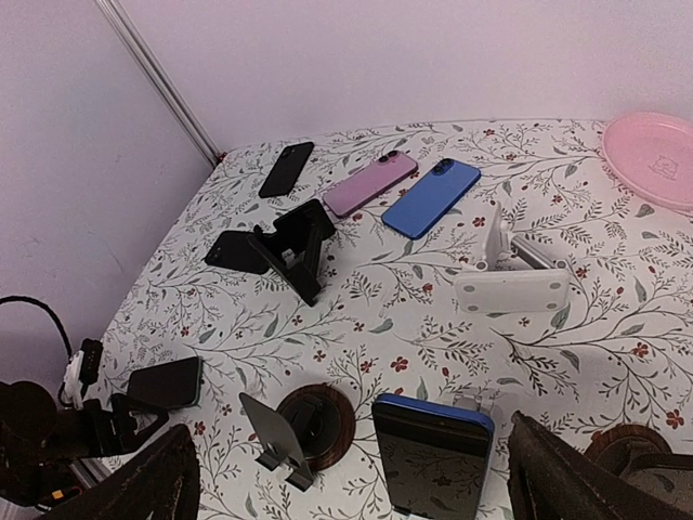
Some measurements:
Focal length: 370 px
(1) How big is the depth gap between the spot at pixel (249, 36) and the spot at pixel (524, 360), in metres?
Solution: 0.264 m
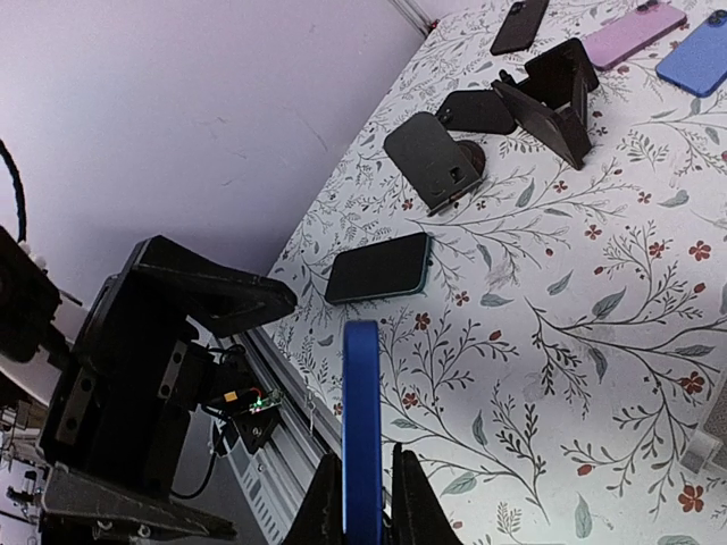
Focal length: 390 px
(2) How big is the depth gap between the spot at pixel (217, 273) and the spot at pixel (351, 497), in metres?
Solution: 0.084 m
